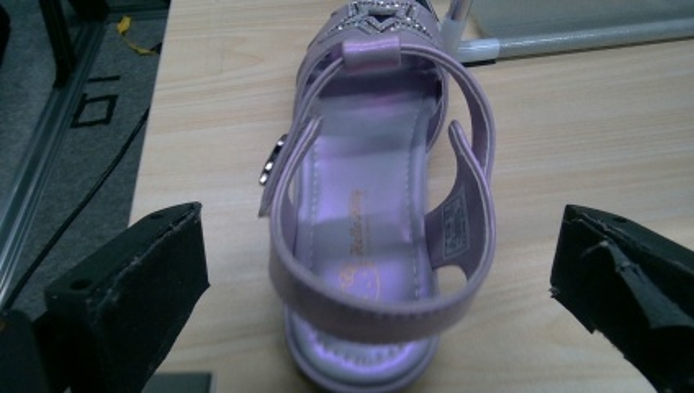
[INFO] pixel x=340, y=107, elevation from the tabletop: 0.019 m
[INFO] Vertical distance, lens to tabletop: 0.135 m
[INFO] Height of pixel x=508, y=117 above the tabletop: 0.000 m
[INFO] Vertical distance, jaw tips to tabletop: 0.034 m
